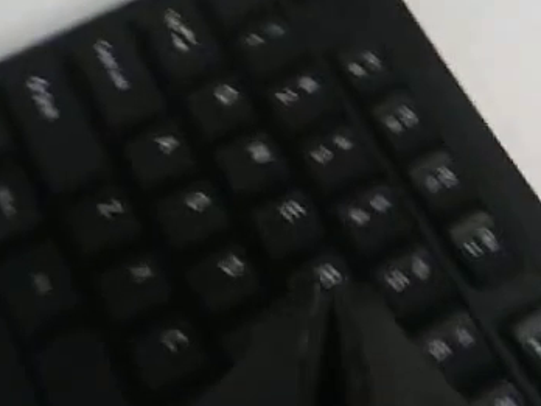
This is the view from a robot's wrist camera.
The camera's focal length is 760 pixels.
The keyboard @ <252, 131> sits 8 centimeters from the gripper's fingertips.
